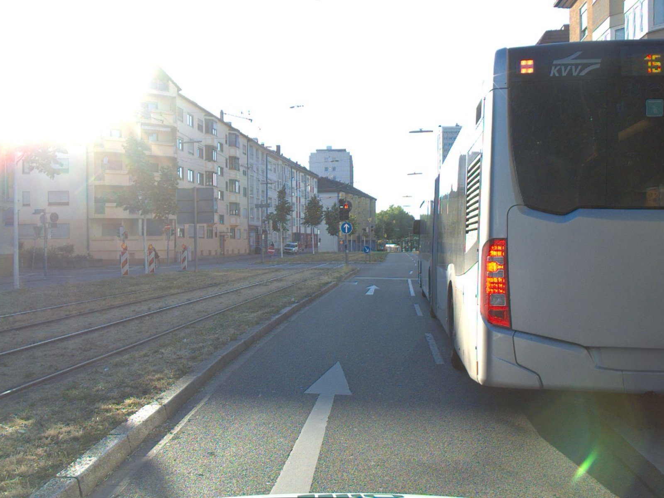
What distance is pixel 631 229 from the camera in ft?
16.9

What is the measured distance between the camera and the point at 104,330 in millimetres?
11904

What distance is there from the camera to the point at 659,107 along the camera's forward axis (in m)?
5.15

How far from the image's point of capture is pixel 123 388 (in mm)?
6784

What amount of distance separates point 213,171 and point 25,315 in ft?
201

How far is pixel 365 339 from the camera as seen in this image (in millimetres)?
11001

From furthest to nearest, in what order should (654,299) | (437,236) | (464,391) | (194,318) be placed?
1. (194,318)
2. (437,236)
3. (464,391)
4. (654,299)

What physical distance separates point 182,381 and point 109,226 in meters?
57.0

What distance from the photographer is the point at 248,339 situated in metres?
9.97

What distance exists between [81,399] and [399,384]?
334 centimetres

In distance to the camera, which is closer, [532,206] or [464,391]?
[532,206]

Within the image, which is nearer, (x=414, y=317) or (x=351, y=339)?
(x=351, y=339)

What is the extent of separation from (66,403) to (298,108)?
17067 mm

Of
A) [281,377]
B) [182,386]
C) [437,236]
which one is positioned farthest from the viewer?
[437,236]

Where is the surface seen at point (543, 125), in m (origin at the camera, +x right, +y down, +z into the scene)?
(1.64, -0.91, 5.22)

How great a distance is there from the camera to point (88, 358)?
8.88 m

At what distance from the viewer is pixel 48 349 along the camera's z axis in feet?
31.7

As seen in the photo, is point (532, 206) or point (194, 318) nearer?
point (532, 206)

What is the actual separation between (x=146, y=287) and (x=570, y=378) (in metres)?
20.7

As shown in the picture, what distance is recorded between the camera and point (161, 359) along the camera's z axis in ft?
27.0

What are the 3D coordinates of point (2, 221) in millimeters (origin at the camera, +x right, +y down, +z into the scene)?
(-18094, -1424, 36324)

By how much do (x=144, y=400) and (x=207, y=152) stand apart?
70.7 metres

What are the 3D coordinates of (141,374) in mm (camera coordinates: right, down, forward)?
(-2129, 1342, 7456)
